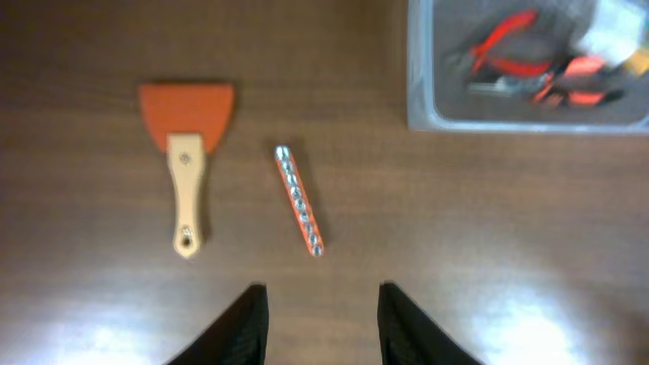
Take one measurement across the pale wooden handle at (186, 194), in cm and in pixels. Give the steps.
True size ~ 13.0 cm
Endpoints: (186, 134), (186, 258)
Apparent size = 258 - 134 = 124 px
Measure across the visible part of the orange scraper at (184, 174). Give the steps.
True size ~ 18.2 cm
Endpoints: (184, 256), (186, 84)
Apparent size = sqrt((186 - 184)**2 + (256 - 84)**2) = 172 px
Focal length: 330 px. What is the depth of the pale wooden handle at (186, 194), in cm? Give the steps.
Depth = focal length * true size / apparent size = 330 * 13.0 / 124 = 34.6 cm
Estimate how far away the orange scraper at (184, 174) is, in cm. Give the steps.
Depth = focal length * true size / apparent size = 330 * 18.2 / 172 = 34.9 cm
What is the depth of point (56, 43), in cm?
35.5
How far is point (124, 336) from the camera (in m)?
0.361
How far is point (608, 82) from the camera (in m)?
0.369
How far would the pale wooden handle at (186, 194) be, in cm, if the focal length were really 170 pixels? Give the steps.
Depth = focal length * true size / apparent size = 170 * 13.0 / 124 = 17.8 cm
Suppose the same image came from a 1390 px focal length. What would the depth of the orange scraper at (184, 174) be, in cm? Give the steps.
Depth = focal length * true size / apparent size = 1390 * 18.2 / 172 = 147.1 cm
